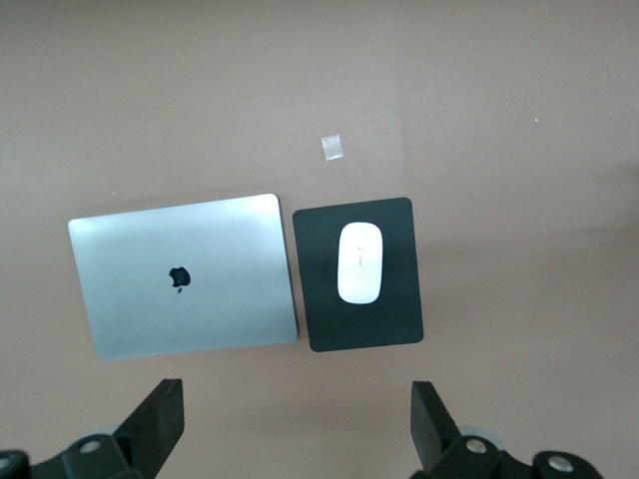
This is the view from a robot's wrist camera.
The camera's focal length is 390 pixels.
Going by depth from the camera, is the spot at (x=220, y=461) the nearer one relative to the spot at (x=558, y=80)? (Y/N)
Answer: N.
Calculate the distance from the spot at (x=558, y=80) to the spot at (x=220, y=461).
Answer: ~73.0 centimetres.
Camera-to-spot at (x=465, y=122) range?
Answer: ~50.3 centimetres.
